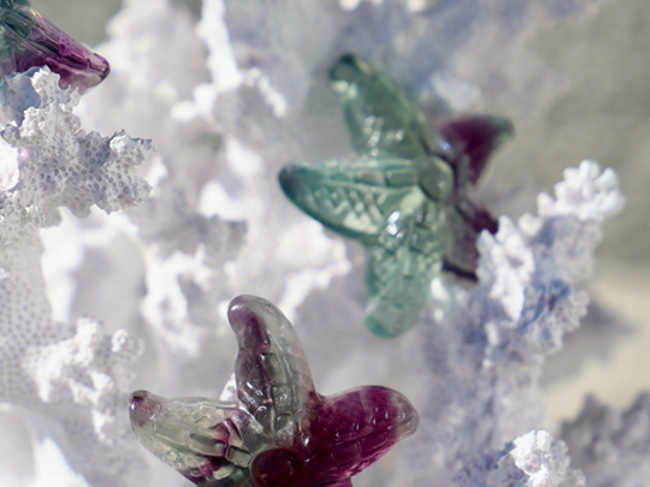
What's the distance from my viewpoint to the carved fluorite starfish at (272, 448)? 0.189 m
